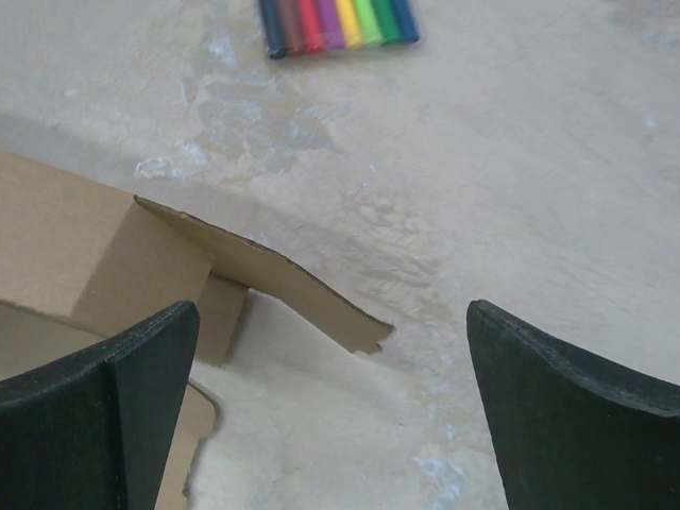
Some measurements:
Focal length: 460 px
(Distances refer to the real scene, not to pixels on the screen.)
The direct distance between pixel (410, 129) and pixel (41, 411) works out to 26.4 cm.
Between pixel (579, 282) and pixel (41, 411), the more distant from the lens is pixel (579, 282).
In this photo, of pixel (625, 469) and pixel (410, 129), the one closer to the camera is pixel (625, 469).
